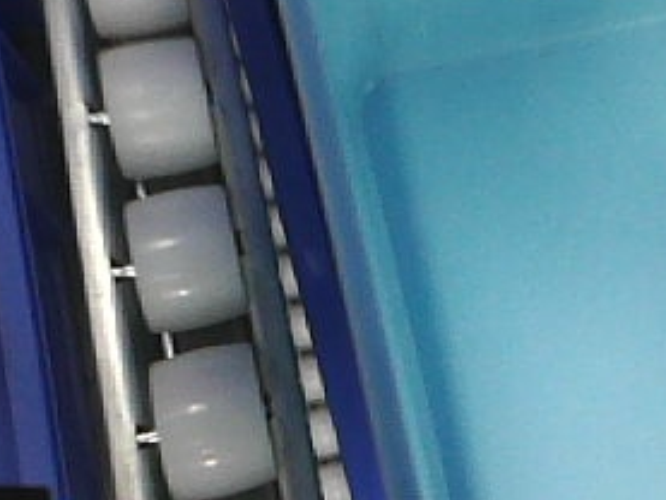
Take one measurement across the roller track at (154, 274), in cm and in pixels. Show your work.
Actual span: about 4.5 cm
Edge pixels: (82, 287), (281, 254)
Apparent span = sqrt((281 - 82)^2 + (287 - 254)^2) = 202 px
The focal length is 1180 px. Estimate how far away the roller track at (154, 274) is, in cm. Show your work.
Depth = focal length * actual span / apparent span = 1180 * 4.5 / 202 = 26.3 cm
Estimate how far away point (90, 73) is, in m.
0.284
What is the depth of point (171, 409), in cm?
25.3
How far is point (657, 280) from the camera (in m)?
0.257
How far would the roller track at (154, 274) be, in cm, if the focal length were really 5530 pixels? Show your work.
Depth = focal length * actual span / apparent span = 5530 * 4.5 / 202 = 123.2 cm
